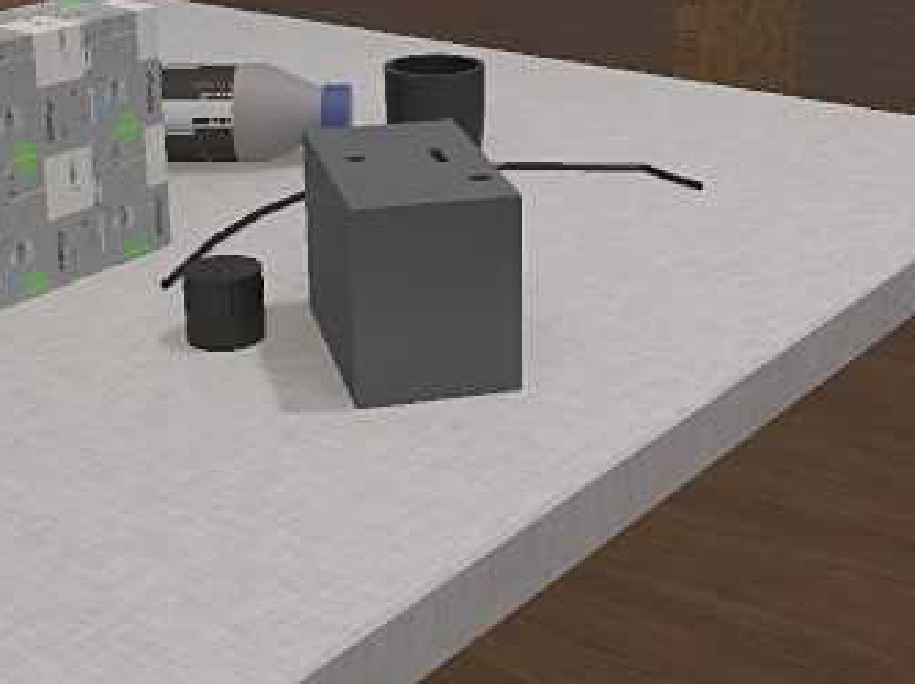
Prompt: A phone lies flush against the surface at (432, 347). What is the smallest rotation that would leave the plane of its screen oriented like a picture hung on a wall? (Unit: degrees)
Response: roughly 0 degrees

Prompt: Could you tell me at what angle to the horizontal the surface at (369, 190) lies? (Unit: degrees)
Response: roughly 0 degrees

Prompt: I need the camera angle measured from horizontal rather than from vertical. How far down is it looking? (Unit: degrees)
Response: roughly 22 degrees

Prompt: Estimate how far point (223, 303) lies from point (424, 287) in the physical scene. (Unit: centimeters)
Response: roughly 9.6 centimeters

